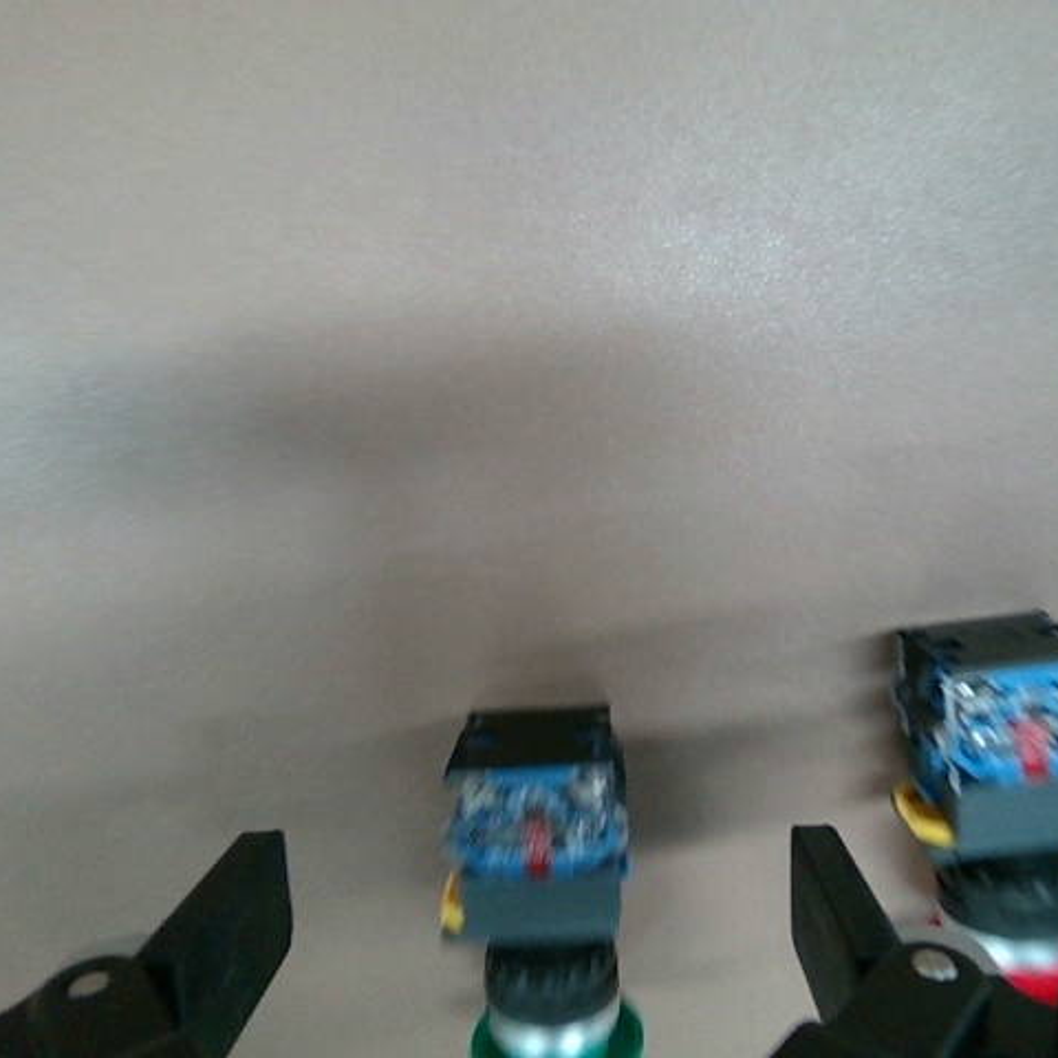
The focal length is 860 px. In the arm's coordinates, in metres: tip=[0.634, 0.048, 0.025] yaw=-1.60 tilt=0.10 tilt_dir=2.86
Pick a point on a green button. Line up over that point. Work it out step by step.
Green button: at (541, 880)
Where the gripper would land: (539, 843)
Offset right in the image ≈ 0.000 m
Offset up in the image ≈ -0.007 m
Image right, in the arm's axes = (cos(yaw), sin(yaw)) = (cos(-1.60), sin(-1.60)) = (-0.029, -1.000)
Image up, in the arm's axes = (-sin(yaw), cos(yaw)) = (1.000, -0.029)
Move = offset right × image right + offset up × image up = 0.000 × (-0.029, -1.000) + (-0.007) × (1.000, -0.029) = (-0.007, 0.000) m
New position = tip + move = (0.634, 0.048) + (-0.007, 0.000) = (0.627, 0.048) m
Distance to move = √((-0.007)² + 0.000²) = 0.007 m
Lined up already (within 0.02 m)? 0.007 < 0.02, so yes
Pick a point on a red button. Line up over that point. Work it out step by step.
Red button: at (1043, 970)
Where the gripper would land: (539, 843)
Offset right in the image ≈ 0.099 m
Offset up in the image ≈ -0.028 m
Image right, in the arm's axes = (cos(yaw), sin(yaw)) = (cos(-1.60), sin(-1.60)) = (-0.029, -1.000)
Image up, in the arm's axes = (-sin(yaw), cos(yaw)) = (1.000, -0.029)
Move = offset right × image right + offset up × image up = 0.099 × (-0.029, -1.000) + (-0.028) × (1.000, -0.029) = (-0.031, -0.098) m
New position = tip + move = (0.634, 0.048) + (-0.031, -0.098) = (0.603, -0.050) m
Distance to move = √((-0.031)² + (-0.098)²) = 0.103 m
Lined up already (within 0.02 m)? 0.103 ≥ 0.02, so no
